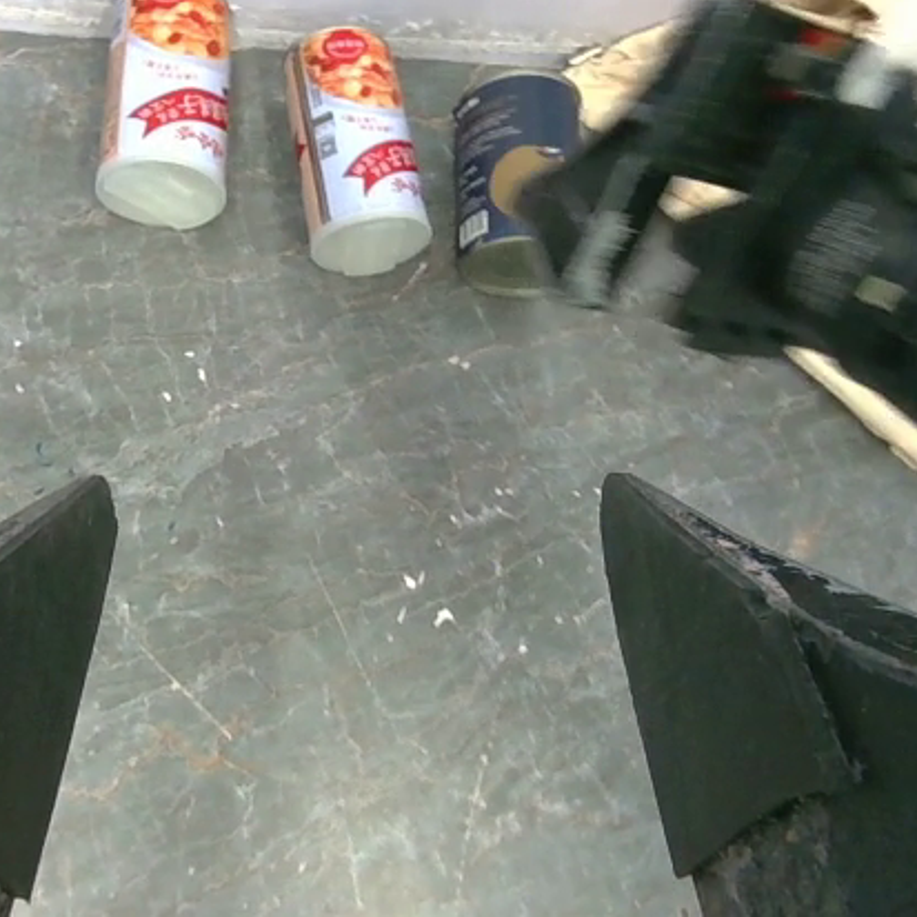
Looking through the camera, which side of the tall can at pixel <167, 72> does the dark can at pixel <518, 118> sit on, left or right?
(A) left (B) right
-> B
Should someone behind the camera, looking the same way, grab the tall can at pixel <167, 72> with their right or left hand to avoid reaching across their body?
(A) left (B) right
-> A
